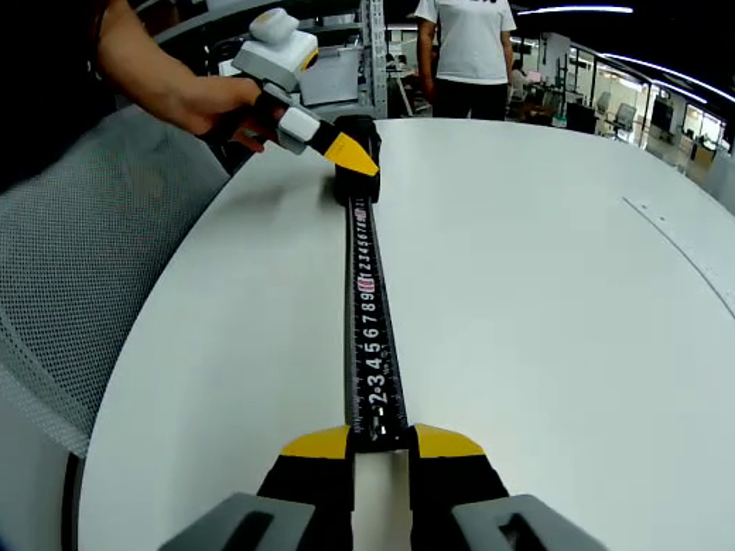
Operator: Measure how far the spot at pixel (x=571, y=425) and the blade seen at (x=368, y=304) are from each other. Answer in centimetres. Roughly is fine.
Robot: 14 centimeters.
Operator: Farther one, the blade seen at (x=368, y=304) or the spot at pixel (x=571, y=202)?
Robot: The spot at pixel (x=571, y=202).
Operator: Camera-to-spot at pixel (x=568, y=377) range? Answer in centimetres. Roughly is fine.
Robot: 14 centimeters.
Operator: How far from the camera would you say the spot at pixel (x=270, y=93) is? Answer in centimetres. Roughly is fine.
Robot: 24 centimeters.
Operator: camera to the spot at pixel (x=549, y=96) distance pls
Answer in centimetres. Roughly is fine.
Robot: 347 centimeters.
Operator: What distance separates the spot at pixel (x=571, y=425) from the camera? Answer in centimetres. Roughly is fine.
Robot: 12 centimeters.
